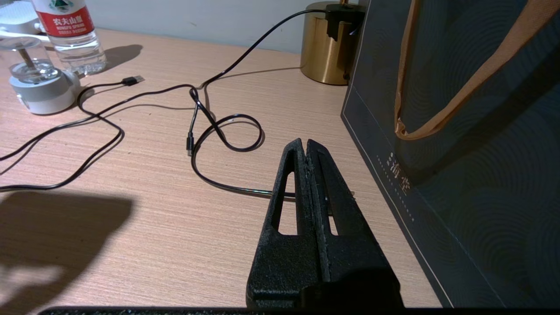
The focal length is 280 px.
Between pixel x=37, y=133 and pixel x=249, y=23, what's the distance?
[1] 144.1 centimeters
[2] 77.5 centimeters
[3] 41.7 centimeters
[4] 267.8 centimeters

3

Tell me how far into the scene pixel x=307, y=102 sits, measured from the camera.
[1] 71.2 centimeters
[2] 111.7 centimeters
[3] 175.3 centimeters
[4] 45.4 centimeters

4

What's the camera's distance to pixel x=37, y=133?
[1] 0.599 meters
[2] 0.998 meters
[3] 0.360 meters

3

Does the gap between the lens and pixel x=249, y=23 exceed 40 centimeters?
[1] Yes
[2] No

1

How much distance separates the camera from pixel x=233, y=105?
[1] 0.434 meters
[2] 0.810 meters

1

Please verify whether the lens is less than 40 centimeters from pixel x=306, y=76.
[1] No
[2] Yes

1

